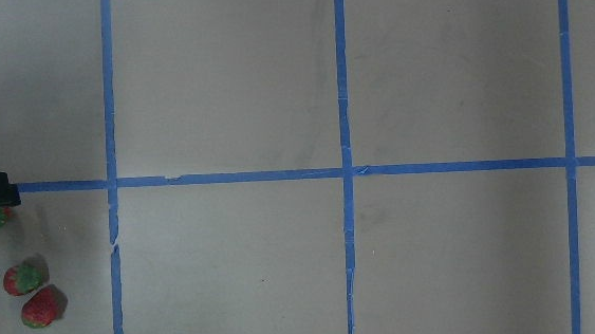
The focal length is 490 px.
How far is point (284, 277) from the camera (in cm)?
51.4
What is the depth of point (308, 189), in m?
0.513
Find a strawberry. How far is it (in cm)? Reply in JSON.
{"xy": [23, 277], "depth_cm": 48.2}
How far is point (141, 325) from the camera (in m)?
0.511
